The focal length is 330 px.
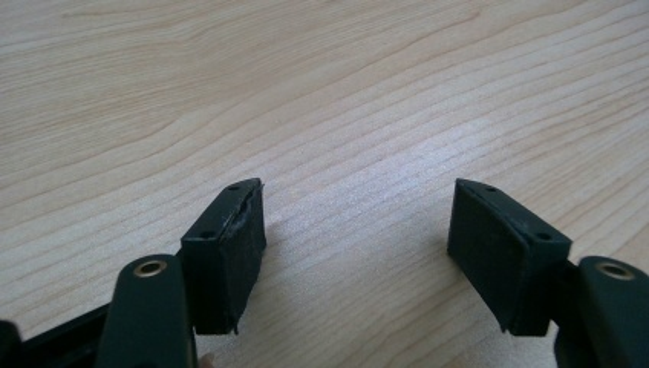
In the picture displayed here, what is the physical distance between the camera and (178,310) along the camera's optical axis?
0.176ft

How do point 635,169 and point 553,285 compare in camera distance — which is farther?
point 635,169

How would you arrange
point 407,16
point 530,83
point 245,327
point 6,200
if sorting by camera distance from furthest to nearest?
1. point 407,16
2. point 530,83
3. point 6,200
4. point 245,327

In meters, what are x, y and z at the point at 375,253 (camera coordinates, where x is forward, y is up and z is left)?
(0.107, -0.022, -0.016)

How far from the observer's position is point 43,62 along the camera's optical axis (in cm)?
15.3

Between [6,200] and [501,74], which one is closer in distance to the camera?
[6,200]

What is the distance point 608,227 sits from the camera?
0.362 ft

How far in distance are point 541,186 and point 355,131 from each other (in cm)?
7.0

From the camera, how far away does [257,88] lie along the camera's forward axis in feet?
0.470

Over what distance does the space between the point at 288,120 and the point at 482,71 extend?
0.295 feet

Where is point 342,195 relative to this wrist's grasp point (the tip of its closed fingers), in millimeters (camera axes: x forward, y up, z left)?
(4, 4, 3)

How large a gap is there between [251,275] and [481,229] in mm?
56

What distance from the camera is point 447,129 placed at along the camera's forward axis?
132 mm

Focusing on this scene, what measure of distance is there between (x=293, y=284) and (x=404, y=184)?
5.2 centimetres

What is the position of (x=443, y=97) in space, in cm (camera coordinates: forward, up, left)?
(14.0, 3.7, -5.0)

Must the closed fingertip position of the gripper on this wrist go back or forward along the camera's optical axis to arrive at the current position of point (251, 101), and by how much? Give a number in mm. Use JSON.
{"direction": "forward", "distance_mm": 26}

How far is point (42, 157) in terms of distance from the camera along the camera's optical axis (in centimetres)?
12.6

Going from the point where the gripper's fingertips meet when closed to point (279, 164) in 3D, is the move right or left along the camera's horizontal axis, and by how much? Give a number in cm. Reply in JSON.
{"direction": "left", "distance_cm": 2.6}

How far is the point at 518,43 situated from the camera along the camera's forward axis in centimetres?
15.7

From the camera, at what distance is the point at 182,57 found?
0.504ft

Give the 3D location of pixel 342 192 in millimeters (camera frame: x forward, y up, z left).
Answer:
(118, -3, -6)

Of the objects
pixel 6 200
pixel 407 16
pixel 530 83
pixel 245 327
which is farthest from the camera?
pixel 407 16

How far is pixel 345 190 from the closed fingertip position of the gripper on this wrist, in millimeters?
7

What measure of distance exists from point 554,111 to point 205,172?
0.142m

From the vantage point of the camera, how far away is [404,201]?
0.116 meters

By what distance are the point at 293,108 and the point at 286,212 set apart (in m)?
0.047
